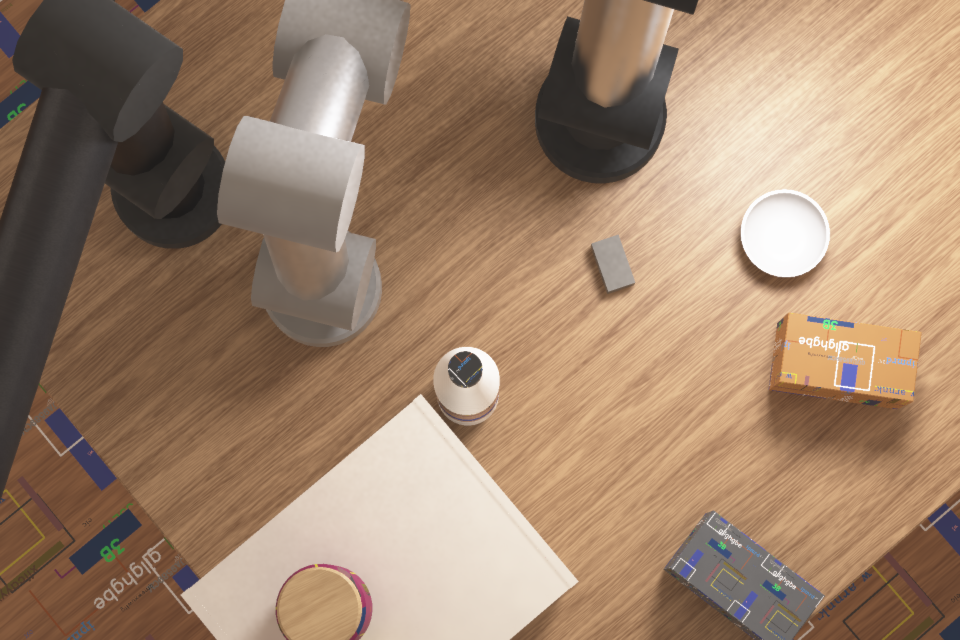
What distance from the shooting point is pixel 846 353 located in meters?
1.893

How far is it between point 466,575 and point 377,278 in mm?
365

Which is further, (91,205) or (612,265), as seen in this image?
(612,265)

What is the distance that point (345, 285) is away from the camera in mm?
1835

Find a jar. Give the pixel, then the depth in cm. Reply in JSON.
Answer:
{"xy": [323, 604], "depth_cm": 158.5}

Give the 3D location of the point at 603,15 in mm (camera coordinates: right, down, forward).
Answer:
(101, -249, 1656)

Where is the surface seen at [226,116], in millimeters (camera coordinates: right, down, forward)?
(-251, -201, 2005)

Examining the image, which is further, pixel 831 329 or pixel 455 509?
pixel 831 329

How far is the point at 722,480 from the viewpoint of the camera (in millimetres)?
1955

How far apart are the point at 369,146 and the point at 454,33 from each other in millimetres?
142

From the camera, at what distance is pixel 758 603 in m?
1.866

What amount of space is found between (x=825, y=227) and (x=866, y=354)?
0.473 ft

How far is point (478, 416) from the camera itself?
1885 mm

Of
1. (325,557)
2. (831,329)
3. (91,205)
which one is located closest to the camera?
(91,205)

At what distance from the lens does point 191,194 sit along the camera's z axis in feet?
6.288

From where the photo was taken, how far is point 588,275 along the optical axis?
6.504ft

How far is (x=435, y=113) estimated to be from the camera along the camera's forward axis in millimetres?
2005

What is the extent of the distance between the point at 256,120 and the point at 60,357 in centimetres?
49.2

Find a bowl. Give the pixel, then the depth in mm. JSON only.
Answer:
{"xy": [785, 233], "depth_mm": 1983}
